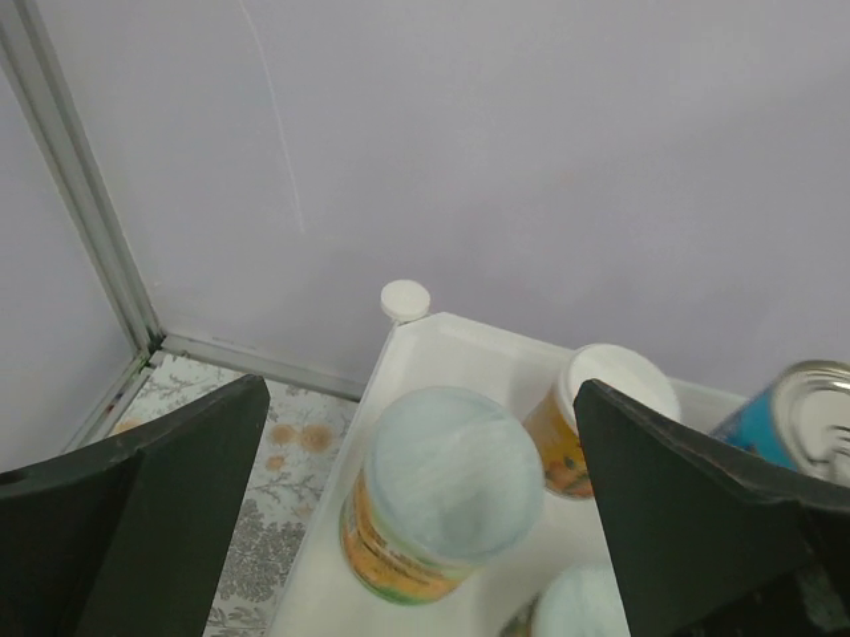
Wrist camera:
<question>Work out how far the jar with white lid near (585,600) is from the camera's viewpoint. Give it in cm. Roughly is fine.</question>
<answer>20</answer>
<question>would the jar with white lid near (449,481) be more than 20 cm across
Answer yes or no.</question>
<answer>no</answer>
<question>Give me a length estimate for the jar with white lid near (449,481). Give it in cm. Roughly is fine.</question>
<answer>10</answer>
